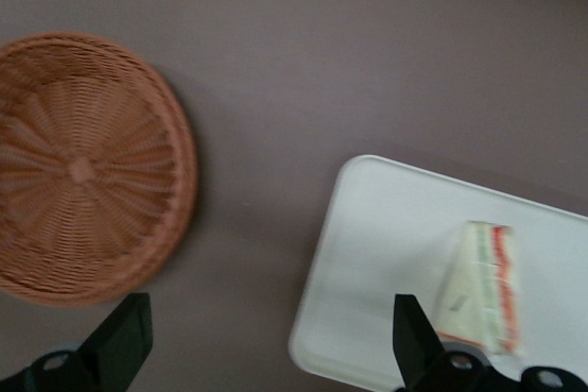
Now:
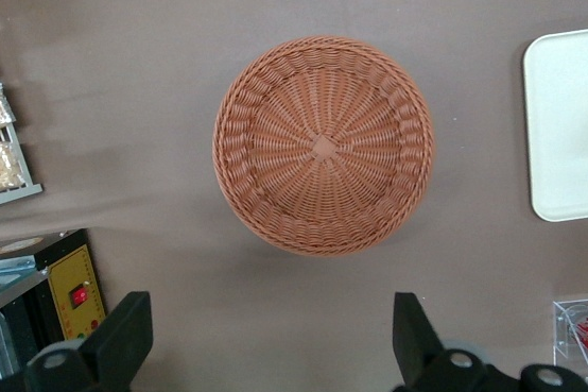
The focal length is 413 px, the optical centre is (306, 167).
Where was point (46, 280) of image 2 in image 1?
out of view
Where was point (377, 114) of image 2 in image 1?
[154, 159]
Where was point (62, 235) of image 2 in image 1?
out of view
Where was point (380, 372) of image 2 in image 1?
out of view
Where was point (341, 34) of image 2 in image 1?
[158, 55]
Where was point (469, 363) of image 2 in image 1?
on the gripper
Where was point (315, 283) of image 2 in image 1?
[17, 321]
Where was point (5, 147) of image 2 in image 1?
out of view
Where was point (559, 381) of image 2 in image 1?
on the gripper
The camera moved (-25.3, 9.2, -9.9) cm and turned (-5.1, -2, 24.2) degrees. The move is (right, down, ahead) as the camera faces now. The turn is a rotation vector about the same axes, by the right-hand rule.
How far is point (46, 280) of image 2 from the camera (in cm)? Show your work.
Same point in image 1: out of view, so can't triangulate
Depth ≈ 52.5 cm
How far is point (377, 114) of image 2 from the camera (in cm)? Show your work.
Same point in image 1: (154, 159)
Lens distortion: small
Without the rotation = (154, 159) rotated by (5.1, 2, -24.2) degrees = (172, 183)
Shift in x = 172 - 377 = -205 px
Pixels from centre = 172 - 306 = -134 px
Depth = (focal length * move right - pixels from centre * move ahead) / shift = (413 * (-25.3) - (-134) * (-9.9)) / (-205) = (-10448.9 - 1326.6) / (-205) = -11775.5 / (-205) = 57.4 cm
